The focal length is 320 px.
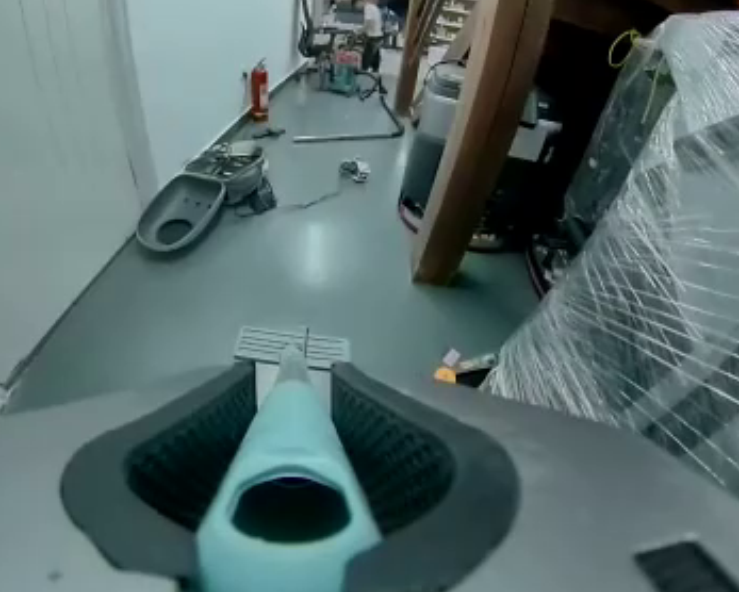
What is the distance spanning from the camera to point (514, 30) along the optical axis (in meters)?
0.728

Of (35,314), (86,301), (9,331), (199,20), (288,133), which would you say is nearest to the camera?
(9,331)

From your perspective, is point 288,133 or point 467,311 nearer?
point 467,311

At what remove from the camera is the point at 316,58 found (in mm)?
3698

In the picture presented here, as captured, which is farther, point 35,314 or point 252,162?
point 252,162

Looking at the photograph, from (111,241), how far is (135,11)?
3.637ft

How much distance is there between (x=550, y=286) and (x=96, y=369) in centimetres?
191.7

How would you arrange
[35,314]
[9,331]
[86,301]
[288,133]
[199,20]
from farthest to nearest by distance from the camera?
[288,133] > [199,20] > [86,301] > [35,314] > [9,331]

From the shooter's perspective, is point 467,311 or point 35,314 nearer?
point 35,314

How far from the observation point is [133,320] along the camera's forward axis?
3.620 ft

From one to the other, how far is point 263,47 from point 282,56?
69.4 centimetres

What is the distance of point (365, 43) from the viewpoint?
3.442 metres

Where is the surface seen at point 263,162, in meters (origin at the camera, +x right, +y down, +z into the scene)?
(-0.608, -0.762, 1.688)

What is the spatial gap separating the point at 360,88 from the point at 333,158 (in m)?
2.140

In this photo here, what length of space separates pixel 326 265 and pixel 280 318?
14.74 inches

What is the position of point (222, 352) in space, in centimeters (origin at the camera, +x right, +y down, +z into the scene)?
(-52.6, 23.0, 113.9)

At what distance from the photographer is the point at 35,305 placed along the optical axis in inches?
32.48

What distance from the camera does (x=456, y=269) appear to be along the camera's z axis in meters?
1.480

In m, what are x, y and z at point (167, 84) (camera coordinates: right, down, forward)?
(-1.064, -1.100, 1.234)

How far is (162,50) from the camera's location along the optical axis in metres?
1.084

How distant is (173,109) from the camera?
137.5cm

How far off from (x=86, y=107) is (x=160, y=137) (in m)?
0.610

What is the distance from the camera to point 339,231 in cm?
172.3
